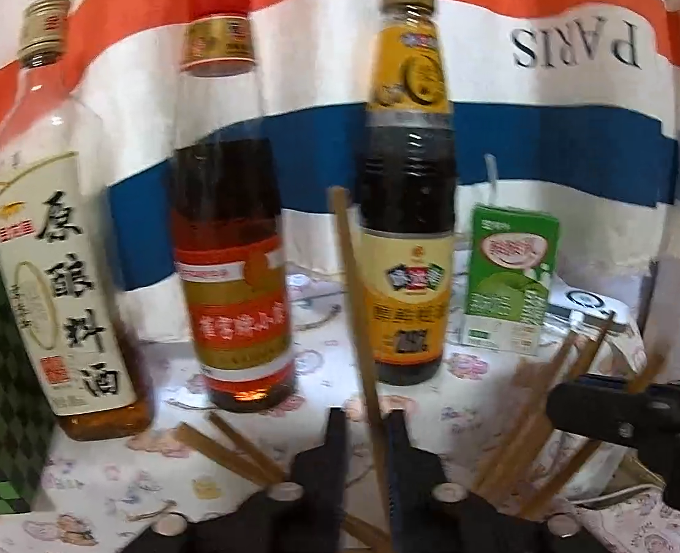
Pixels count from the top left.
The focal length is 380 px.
Operator: Less than 80 millimetres from the camera: is that where the point at (93, 94) is?
Robot: no
Operator: Less than 230 millimetres from the camera: is that where the point at (239, 265) is?
Robot: yes
Operator: Less than 200 millimetres from the camera: is that where the point at (641, 488) is?
Robot: no
Operator: Less than 400 millimetres from the camera: is that where the point at (584, 45) is?
Robot: yes
